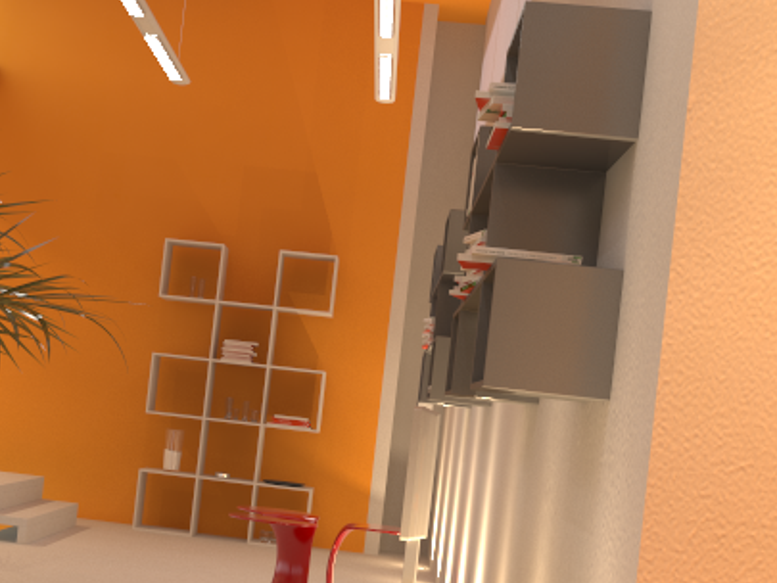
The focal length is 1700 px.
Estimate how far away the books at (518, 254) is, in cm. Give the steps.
Edges: (469, 251), (582, 263)
Actual span ≈ 24.6 cm
Span in the image = sqrt((582 - 469)^2 + (263 - 251)^2) = 114 px
Depth = focal length * actual span / span in the image = 1700 * 24.6 / 114 = 366.8 cm
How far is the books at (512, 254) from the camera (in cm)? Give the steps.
Edges: (457, 257), (582, 257)
Actual span ≈ 26.8 cm
Span in the image = 582 - 457 = 125 px
Depth = focal length * actual span / span in the image = 1700 * 26.8 / 125 = 364.5 cm
